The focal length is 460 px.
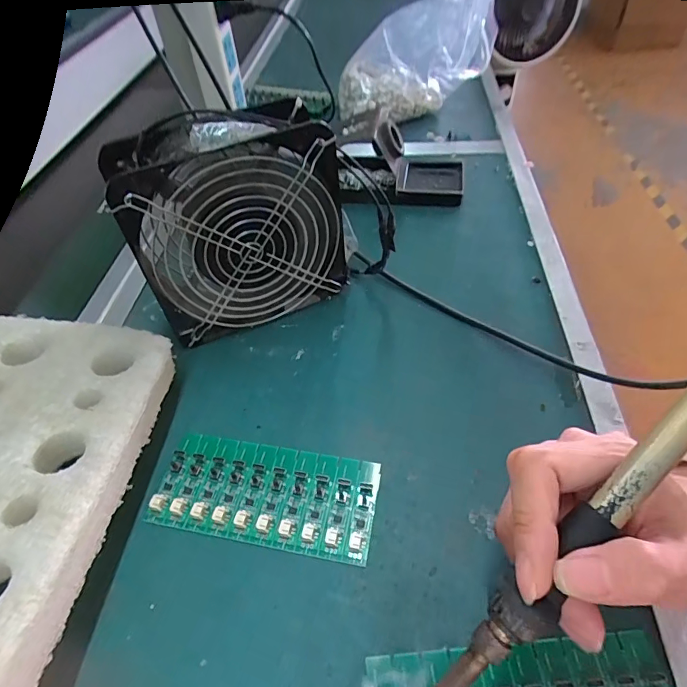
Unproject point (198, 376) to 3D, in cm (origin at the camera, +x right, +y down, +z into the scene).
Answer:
(-11.1, 2.5, 35.0)

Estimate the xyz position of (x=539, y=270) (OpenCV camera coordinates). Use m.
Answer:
(0.177, -0.066, 0.411)

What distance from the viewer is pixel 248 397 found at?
33.6 cm

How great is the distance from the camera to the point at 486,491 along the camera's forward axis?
277 mm

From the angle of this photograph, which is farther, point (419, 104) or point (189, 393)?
point (419, 104)

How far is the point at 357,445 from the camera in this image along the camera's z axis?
12.02 inches

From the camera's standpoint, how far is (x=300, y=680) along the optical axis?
0.732 feet

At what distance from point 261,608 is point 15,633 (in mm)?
110

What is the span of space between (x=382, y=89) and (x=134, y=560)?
59.8 cm

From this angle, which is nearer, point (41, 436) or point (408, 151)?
point (41, 436)

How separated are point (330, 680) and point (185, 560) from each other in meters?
0.102

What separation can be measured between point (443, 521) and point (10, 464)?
241mm

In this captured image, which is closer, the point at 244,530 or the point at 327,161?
the point at 244,530

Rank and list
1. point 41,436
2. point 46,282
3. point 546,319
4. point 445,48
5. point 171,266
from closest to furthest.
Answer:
point 41,436
point 171,266
point 546,319
point 46,282
point 445,48

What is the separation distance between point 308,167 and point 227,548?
0.246 m

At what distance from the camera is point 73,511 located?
225 millimetres

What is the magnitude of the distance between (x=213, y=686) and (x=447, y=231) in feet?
1.322

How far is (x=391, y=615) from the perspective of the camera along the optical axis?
0.238 meters

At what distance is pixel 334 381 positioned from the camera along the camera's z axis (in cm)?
34.3

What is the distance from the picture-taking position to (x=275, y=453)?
0.305 meters

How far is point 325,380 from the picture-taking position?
1.128ft

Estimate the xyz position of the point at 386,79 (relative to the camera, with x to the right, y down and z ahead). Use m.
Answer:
(0.060, -0.369, 0.637)

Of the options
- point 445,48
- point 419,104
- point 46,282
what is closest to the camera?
point 46,282
